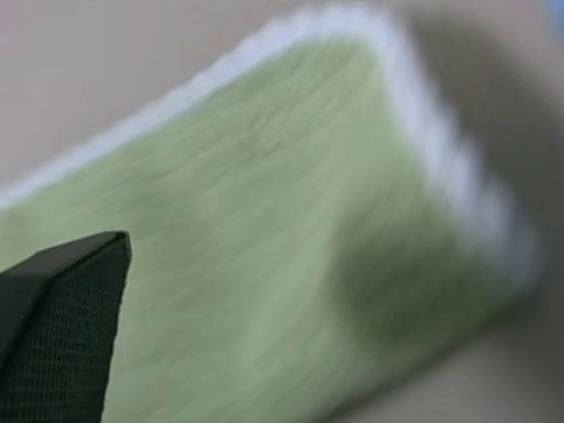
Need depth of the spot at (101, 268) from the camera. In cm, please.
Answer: The spot at (101, 268) sits 9.1 centimetres from the camera.
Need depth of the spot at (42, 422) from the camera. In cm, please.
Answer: The spot at (42, 422) sits 7.0 centimetres from the camera.
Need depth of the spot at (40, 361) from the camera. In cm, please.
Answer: The spot at (40, 361) sits 7.0 centimetres from the camera.
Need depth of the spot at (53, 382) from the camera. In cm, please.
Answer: The spot at (53, 382) sits 7.3 centimetres from the camera.
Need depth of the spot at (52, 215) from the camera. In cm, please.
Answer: The spot at (52, 215) sits 18.2 centimetres from the camera.
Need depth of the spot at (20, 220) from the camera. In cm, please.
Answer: The spot at (20, 220) sits 18.9 centimetres from the camera.
